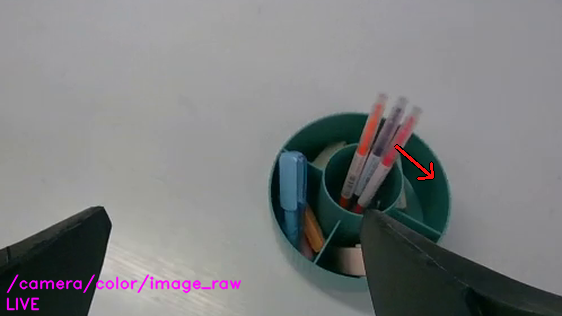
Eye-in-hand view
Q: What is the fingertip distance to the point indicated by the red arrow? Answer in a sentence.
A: It measures 29.0 centimeters.
